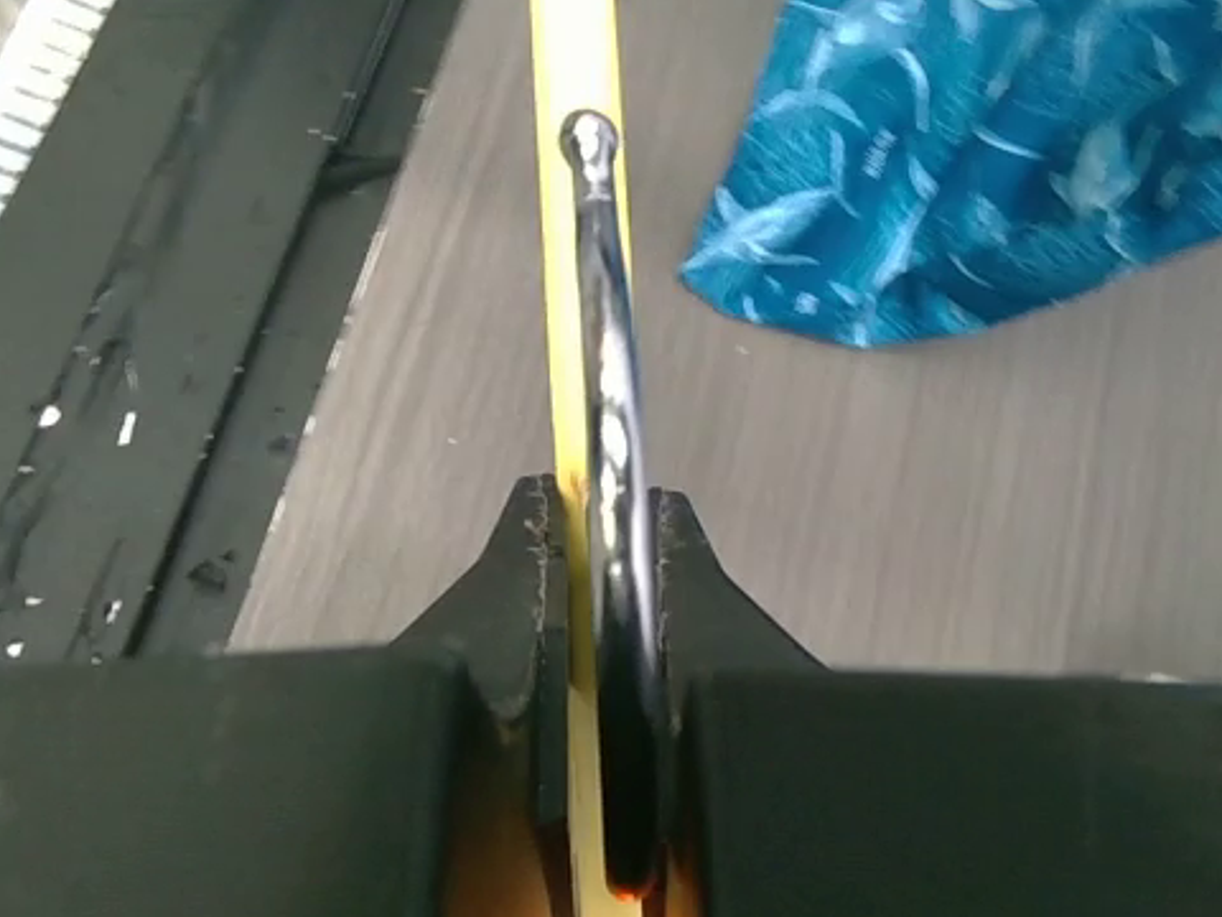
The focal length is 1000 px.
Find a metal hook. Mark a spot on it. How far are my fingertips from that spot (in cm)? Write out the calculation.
Where the fingertips would meet: at (616, 514), depth ≈ 14.9 cm
Metal hook: at (635, 714), depth ≈ 10.0 cm
Forward = object depth - fingertip depth = 10.0 - 14.9 = -4.9 cm
Right of the fingertips ≈ 0.3 cm
Down from the fingertips ≈ 1.4 cm
Straight-line distance = sqrt(forward^2 + right^2 + down^2) = sqrt((-4.9)^2 + 0.3^2 + 1.4^2) = 5.1 cm
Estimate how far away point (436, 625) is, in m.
0.092
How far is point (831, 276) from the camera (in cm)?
49.4
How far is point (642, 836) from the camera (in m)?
0.099
